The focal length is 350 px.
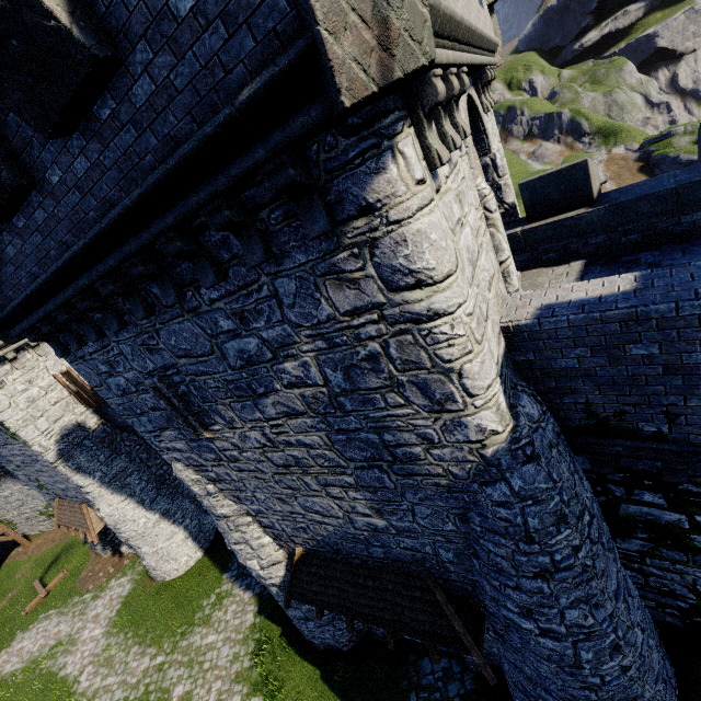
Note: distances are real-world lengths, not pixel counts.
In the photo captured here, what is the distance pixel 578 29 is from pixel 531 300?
2889 inches

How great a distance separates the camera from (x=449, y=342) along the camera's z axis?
430 cm

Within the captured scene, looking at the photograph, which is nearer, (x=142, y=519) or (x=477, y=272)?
(x=477, y=272)

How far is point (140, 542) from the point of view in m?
18.5

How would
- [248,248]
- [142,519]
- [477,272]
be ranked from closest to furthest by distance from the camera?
[248,248] → [477,272] → [142,519]

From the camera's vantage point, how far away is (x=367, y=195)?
356 centimetres

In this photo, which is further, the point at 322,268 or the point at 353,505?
the point at 353,505

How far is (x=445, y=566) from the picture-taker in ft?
25.5

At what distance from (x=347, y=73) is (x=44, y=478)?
82.3ft

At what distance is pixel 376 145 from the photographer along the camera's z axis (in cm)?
333

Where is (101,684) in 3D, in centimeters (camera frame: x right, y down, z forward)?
(-1146, 1534, 1612)

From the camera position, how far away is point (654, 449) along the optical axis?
5695 millimetres

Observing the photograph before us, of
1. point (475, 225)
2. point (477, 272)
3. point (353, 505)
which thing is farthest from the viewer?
point (353, 505)

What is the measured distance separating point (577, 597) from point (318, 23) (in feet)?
27.3

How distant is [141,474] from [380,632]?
14.4 metres

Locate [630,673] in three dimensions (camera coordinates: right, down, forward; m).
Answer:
(5.29, 6.10, 6.63)

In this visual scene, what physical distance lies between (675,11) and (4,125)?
80.6 meters

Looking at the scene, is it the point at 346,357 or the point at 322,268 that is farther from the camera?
the point at 346,357

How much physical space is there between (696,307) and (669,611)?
9.20m

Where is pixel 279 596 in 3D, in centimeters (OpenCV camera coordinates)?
(-243, 844, 1203)

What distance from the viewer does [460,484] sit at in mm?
5812

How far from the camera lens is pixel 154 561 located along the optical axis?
18906mm

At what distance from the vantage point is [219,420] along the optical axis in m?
7.60
